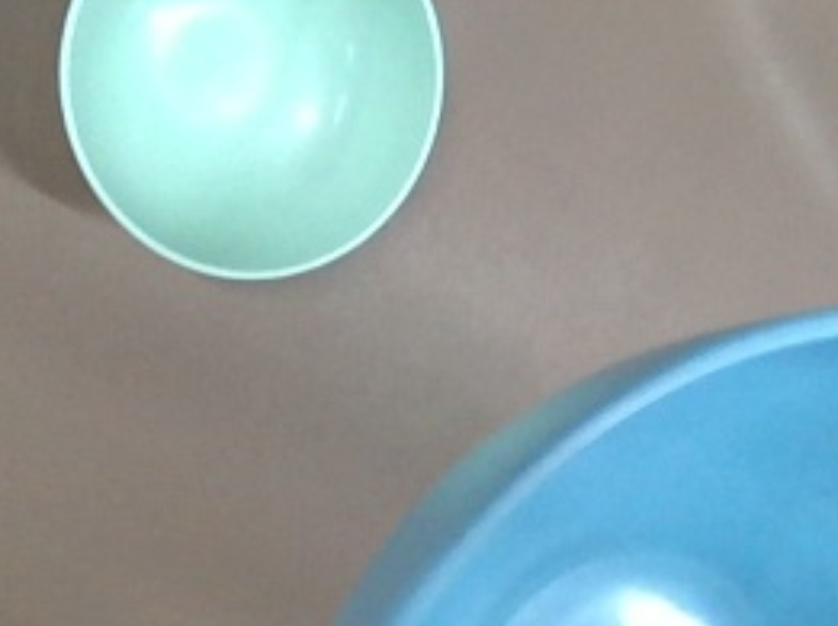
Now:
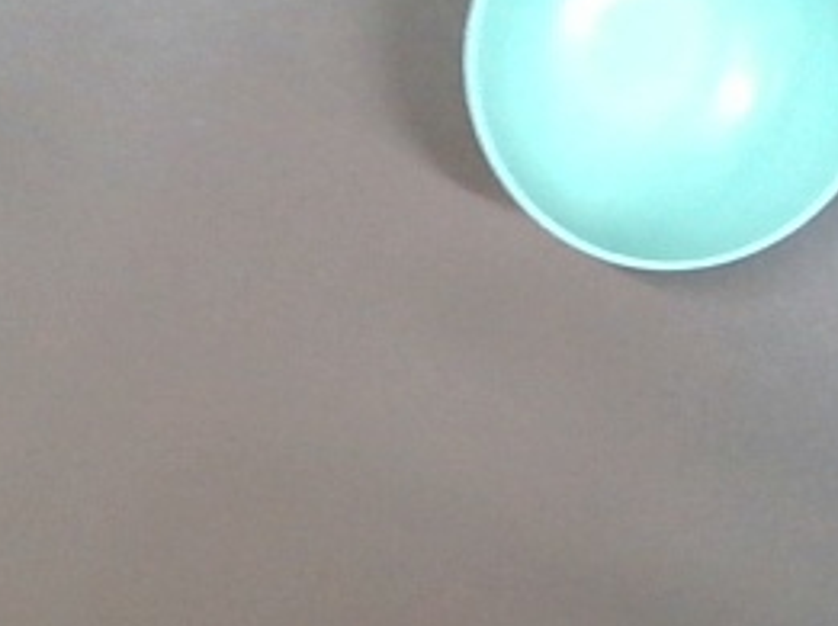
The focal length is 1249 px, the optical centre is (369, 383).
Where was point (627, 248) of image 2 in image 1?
[209, 258]
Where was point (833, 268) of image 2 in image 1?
[383, 270]
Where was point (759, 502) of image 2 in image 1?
[322, 482]
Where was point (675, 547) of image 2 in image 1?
[250, 529]
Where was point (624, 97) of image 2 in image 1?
[201, 111]
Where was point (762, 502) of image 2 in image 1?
[325, 482]
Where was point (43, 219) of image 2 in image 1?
out of view
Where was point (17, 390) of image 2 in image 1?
out of view
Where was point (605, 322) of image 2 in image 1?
[183, 323]
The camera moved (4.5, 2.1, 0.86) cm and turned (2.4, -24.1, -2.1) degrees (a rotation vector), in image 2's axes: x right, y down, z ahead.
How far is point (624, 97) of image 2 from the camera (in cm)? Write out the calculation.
Same point in image 1: (201, 111)
Lens distortion: small
Without the rotation = (201, 111) rotated by (-2.4, 24.1, 2.1) degrees = (746, 161)
Disparity in x = 746 − 624 = 122 px
Pixels from centre = 746 − 369 = 377 px
Depth = (focal length × move right − pixels from centre × move ahead) / disparity = (1249 × 4.5 − 377 × 0.86) / 122 = (5620.5 − 324.22) / 122 = 5296.28 / 122 = 43.4 cm
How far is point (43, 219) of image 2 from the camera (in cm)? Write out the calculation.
Same point in image 1: out of view, so can't triangulate
Depth by eye ≈ 46.5 cm
